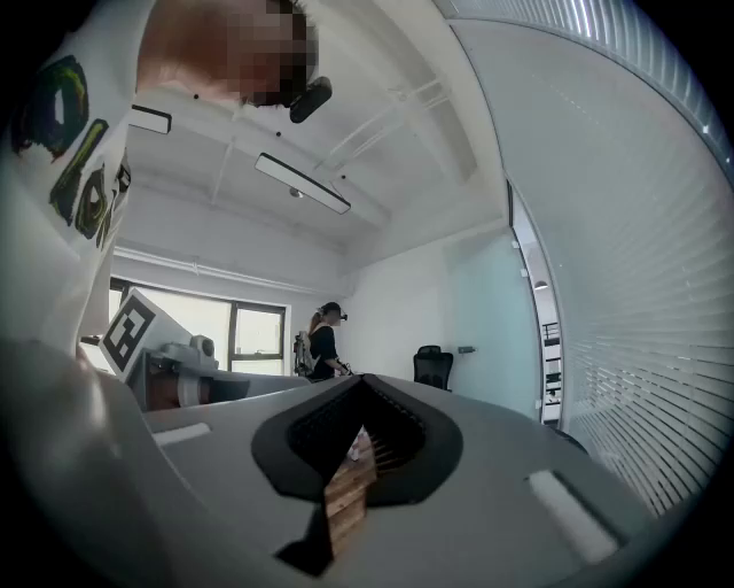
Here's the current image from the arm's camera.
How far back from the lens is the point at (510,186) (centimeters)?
109.4cm
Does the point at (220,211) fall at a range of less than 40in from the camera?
no
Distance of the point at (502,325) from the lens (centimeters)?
168.4cm
